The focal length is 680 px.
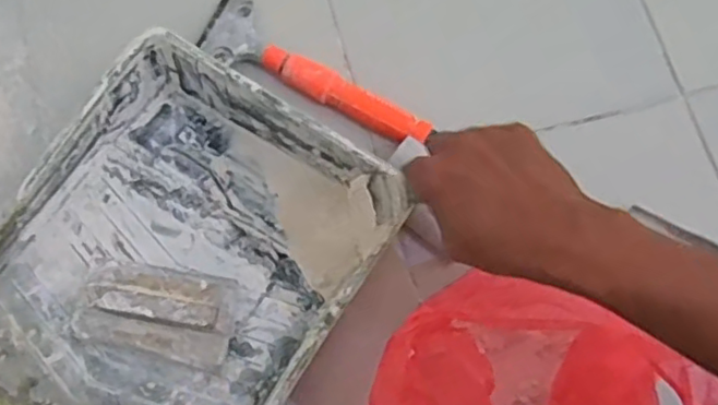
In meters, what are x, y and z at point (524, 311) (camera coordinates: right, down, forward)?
(0.113, 0.077, 0.483)

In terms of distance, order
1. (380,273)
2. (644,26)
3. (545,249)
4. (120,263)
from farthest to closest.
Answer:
(644,26)
(380,273)
(120,263)
(545,249)

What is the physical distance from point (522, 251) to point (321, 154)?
10.17 inches

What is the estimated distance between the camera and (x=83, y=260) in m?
0.56

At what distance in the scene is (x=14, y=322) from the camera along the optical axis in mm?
535

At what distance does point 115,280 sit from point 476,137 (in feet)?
1.03

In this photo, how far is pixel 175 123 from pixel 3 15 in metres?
0.21

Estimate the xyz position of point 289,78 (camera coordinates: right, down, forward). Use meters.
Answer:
(-0.068, -0.119, 0.652)

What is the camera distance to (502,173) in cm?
40.9

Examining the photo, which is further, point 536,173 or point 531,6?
point 531,6

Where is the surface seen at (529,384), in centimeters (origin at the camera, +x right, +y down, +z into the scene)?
(14.1, 15.3, 58.0)

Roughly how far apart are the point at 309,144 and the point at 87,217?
0.678 ft

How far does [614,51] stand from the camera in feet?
2.40

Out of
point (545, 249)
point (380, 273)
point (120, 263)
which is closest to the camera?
point (545, 249)

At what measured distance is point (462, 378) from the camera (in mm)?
476

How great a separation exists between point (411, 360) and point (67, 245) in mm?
312

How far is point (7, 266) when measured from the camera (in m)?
0.55

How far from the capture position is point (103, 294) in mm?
517

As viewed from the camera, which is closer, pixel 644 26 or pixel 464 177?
pixel 464 177

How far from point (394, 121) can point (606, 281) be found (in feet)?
1.00

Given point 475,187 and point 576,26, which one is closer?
point 475,187

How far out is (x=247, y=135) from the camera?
646 millimetres

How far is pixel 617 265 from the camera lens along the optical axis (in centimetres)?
37.1
